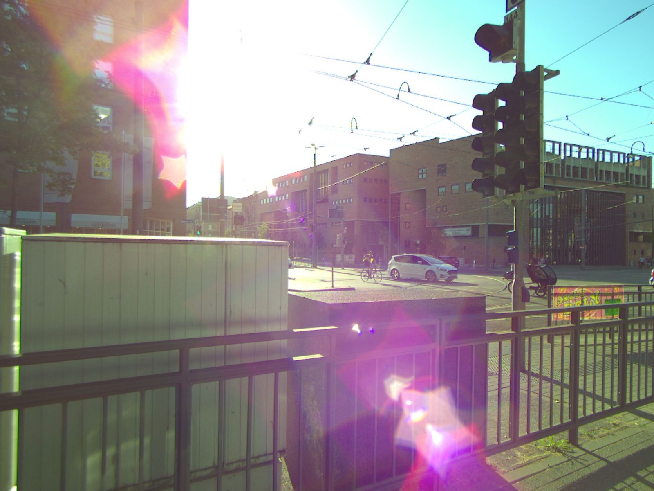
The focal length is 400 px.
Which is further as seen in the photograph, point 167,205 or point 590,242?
point 590,242

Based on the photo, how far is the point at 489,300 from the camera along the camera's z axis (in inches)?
526

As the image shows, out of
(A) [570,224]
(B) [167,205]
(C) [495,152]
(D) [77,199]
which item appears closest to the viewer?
(C) [495,152]

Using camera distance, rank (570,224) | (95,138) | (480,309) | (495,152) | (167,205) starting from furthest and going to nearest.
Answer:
(570,224) → (167,205) → (95,138) → (480,309) → (495,152)

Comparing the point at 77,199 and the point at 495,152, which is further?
the point at 77,199

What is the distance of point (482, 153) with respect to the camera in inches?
216

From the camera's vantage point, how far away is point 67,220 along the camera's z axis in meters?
23.9

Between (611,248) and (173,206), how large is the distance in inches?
2898

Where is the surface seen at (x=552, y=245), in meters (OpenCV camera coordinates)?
(36.27, -0.01, 65.52)

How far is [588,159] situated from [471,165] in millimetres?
80779

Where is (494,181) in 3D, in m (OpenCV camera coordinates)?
(2.09, -0.77, 5.08)

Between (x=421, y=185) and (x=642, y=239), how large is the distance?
44579 millimetres

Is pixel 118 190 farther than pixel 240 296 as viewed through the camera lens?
Yes

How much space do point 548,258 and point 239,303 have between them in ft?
216

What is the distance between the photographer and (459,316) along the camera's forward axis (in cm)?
1001

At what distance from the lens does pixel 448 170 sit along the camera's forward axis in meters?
67.9

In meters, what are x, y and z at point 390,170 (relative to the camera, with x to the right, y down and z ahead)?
(12.13, -13.89, 77.42)

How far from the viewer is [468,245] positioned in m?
64.9

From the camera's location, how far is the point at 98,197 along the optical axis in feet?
81.7

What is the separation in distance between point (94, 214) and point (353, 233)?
57601 mm

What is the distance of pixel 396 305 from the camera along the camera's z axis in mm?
12251

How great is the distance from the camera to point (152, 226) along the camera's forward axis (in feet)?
90.6

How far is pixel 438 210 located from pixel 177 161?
51173 millimetres
